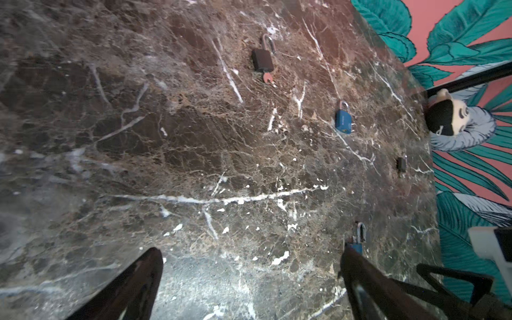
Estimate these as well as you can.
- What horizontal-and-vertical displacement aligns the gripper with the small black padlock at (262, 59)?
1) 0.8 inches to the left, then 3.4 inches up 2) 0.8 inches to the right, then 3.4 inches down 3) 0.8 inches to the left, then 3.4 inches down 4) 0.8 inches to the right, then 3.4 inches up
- 4) 0.8 inches to the right, then 3.4 inches up
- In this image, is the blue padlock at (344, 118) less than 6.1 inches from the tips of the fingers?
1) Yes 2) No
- 2) No
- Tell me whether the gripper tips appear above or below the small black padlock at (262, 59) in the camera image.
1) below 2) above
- 1) below
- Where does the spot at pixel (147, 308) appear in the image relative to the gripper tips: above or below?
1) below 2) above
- 1) below
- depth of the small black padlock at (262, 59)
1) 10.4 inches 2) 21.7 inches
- 1) 10.4 inches
